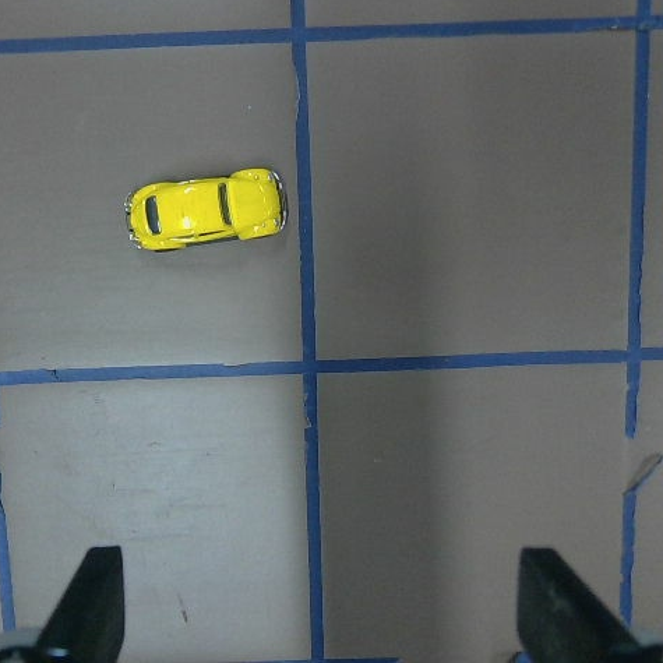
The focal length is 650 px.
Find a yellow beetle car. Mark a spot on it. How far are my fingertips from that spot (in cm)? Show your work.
Where the fingertips would meet: pixel (316, 562), depth: about 16.0 cm
Yellow beetle car: pixel (170, 215), depth: about 44.3 cm
Forward = object depth - fingertip depth = 44.3 - 16.0 = 28.3 cm
Right of the fingertips: about -7.9 cm
Down from the fingertips: about -13.5 cm
Total distance = sqrt(forward^2 + right^2 + down^2) = sqrt(28.3^2 + (-7.9)^2 + (-13.5)^2) = 32.3 cm
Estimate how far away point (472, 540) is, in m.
0.499
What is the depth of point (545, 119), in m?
0.462
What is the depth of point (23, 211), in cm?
47.2
